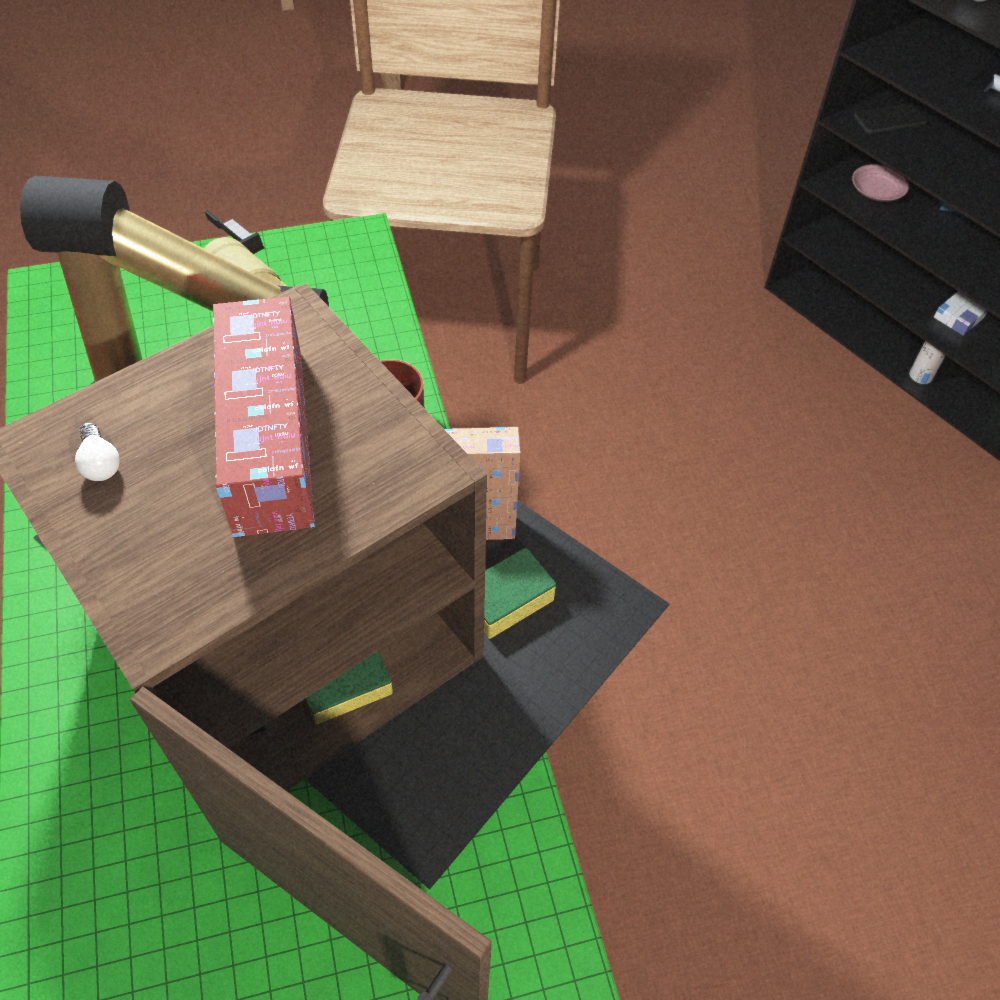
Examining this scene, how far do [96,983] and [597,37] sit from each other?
299.3cm

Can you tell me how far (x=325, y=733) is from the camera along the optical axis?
115.1 centimetres

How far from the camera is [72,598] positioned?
1.260m

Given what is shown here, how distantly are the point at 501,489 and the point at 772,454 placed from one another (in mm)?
1213

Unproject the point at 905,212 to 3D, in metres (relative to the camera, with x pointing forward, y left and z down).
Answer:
(2.268, -0.887, -0.629)

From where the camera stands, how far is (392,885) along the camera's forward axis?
28.47 inches

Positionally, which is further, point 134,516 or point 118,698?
point 118,698

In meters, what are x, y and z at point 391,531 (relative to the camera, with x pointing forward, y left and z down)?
(0.893, 0.093, 0.027)

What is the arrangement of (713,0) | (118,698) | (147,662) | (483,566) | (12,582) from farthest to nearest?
1. (713,0)
2. (12,582)
3. (118,698)
4. (483,566)
5. (147,662)

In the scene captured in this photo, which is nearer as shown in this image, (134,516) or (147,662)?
(147,662)

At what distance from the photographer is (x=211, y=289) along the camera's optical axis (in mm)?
1095

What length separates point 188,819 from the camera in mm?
1109

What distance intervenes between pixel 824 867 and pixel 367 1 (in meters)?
1.849

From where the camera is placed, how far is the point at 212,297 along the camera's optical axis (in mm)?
1101

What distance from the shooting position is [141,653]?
82.1 centimetres

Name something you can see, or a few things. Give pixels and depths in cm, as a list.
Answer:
- bulb (96, 455): 89.0 cm
- box (260, 418): 86.4 cm

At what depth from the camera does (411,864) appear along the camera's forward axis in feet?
3.557

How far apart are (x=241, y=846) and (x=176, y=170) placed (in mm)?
2251
